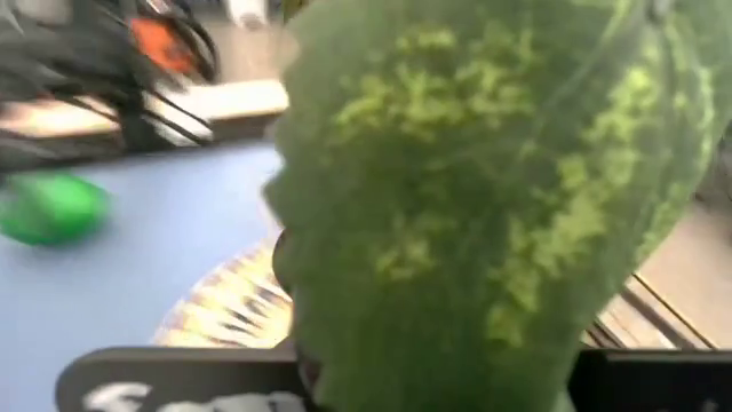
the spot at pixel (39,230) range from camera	322 mm
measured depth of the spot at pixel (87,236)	370 mm
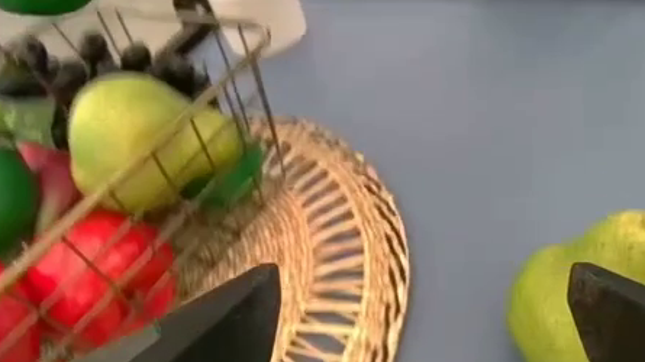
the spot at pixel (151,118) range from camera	270 mm
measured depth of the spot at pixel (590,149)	323 mm
